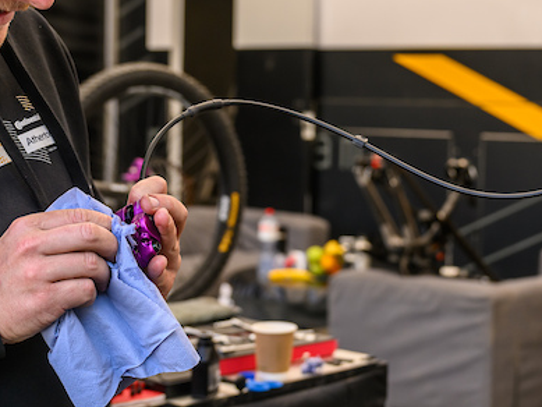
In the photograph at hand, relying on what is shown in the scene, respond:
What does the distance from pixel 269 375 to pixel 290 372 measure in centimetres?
8

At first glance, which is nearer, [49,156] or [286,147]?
[49,156]

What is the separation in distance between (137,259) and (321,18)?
682 centimetres

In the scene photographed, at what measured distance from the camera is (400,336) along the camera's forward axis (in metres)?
4.59

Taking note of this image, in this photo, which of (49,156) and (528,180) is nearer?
(49,156)

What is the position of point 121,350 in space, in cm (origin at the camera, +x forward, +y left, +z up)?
(103, 13, -13)

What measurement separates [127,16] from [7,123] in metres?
7.99

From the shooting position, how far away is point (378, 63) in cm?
746

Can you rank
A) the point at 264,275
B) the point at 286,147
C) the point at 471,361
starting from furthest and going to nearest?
the point at 286,147, the point at 264,275, the point at 471,361

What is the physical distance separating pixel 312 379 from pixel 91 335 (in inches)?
54.2

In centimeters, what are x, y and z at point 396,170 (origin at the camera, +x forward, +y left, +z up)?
(561, -63, 16)

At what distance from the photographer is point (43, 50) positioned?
4.39 feet

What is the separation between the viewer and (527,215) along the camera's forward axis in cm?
670

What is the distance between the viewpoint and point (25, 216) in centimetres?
105

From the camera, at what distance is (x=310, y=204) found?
7.77 metres

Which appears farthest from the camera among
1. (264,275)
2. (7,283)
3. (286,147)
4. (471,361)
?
(286,147)

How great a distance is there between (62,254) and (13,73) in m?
0.34

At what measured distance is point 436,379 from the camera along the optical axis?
450cm

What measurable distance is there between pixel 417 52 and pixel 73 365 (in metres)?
6.42

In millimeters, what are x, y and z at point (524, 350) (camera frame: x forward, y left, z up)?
(4446, -1013, -587)

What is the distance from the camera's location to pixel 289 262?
217 inches

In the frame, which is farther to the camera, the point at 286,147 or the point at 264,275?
the point at 286,147

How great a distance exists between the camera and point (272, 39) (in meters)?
7.86
